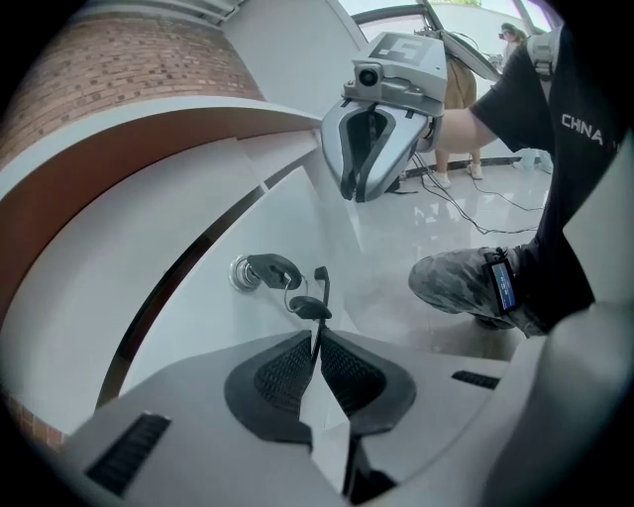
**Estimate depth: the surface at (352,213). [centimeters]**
~107.3 centimeters

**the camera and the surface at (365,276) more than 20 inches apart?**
Yes

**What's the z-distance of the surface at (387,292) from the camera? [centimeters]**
~67.3 centimeters

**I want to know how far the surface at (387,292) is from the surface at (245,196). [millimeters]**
~707 millimeters

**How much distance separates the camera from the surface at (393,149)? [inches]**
~3.5 inches

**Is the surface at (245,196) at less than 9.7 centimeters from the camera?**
No

